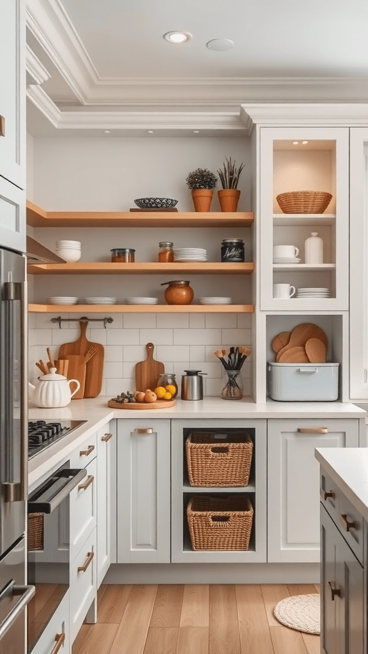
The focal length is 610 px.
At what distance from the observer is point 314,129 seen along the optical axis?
11.6ft

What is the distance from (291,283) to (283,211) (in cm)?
47

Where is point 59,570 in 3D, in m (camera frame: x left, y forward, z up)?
(0.43, 2.11, -0.84)

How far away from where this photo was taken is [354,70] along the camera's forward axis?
361 cm

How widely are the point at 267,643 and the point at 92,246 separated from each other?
247 centimetres

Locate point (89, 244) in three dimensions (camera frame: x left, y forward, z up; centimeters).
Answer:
(61, 392, 53)

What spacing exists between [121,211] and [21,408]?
239cm

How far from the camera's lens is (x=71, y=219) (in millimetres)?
3617

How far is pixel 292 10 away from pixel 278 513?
2.53 m

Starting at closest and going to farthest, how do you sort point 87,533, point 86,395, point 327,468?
point 327,468
point 87,533
point 86,395

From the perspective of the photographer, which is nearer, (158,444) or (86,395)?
(158,444)

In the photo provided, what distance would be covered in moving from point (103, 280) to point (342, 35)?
1.96 m

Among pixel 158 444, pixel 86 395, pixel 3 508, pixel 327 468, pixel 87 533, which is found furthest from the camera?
pixel 86 395

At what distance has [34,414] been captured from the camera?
3.12 m

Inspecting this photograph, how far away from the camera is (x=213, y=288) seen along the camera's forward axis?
3.92m

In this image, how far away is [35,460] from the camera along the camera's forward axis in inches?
79.1

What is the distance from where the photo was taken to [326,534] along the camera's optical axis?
7.04 feet

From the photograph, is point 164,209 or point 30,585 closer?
point 30,585

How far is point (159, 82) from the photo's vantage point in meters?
3.72

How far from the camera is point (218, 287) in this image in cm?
392

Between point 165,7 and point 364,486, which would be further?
point 165,7

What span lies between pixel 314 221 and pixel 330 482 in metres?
2.04

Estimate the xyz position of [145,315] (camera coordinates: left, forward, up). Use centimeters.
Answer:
(24, 391, 7)
